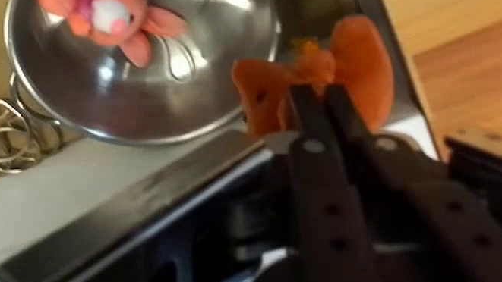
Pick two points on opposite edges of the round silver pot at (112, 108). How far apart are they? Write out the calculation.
Real size ~ 12.1 cm
Edges: (4, 27), (281, 27)
Apparent size = 281 - 4 = 277 px
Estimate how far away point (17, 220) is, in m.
0.29
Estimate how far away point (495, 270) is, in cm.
7.8
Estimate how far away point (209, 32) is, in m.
0.28
